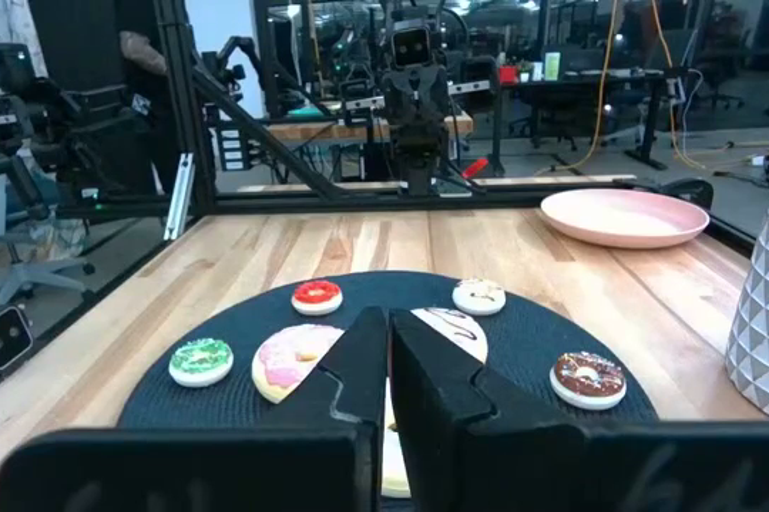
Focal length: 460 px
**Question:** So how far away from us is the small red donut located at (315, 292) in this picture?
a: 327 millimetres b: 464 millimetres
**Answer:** b

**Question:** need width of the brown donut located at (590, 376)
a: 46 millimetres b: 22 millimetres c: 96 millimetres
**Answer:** a

